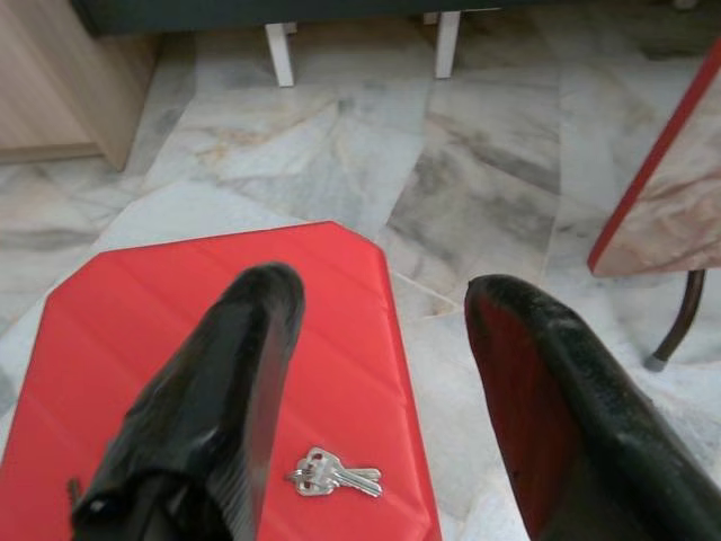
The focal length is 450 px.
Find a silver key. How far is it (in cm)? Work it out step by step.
Pixel: (334, 473)
Edge pixels: (292, 471), (380, 472)
Size in pixels = √((380 - 292)² + (472 - 471)²) = 88 px
Actual size ≈ 5.1 cm
Depth = focal length · actual size / size in pixels = 450 · 5.1 / 88 = 26.1 cm
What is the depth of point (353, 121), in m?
1.052
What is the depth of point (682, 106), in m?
0.369
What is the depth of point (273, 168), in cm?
98.4
